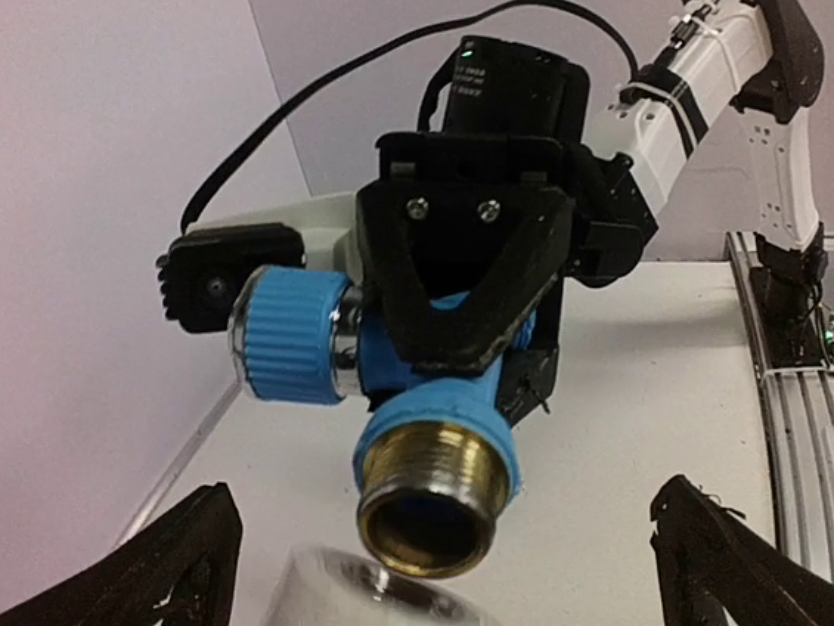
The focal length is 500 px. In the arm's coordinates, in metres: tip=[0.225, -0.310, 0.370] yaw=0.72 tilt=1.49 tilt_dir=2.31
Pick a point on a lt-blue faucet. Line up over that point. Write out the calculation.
Lt-blue faucet: at (418, 412)
Going straight down, the gripper lands at: (453, 517)
Gap right in the image ≈ 0.000 m
Gap up in the image ≈ 0.003 m
Image right, in the arm's axes = (cos(yaw), sin(yaw)) = (cos(0.72), sin(0.72)) = (0.752, 0.659)
Image up, in the arm's axes = (-sin(yaw), cos(yaw)) = (-0.659, 0.752)
Move = gap right * image right + gap up * image up = 0.000 * (0.752, 0.659) + 0.003 * (-0.659, 0.752) = (-0.002, 0.002) m
Goal = tip + move = (0.225, -0.310) + (-0.002, 0.002) = (0.223, -0.308) m
Distance to move = sqrt((-0.002)^2 + 0.002^2) = 0.003 m
Lined up to begin with (within 0.02 m)? 0.003 < 0.02, so yes
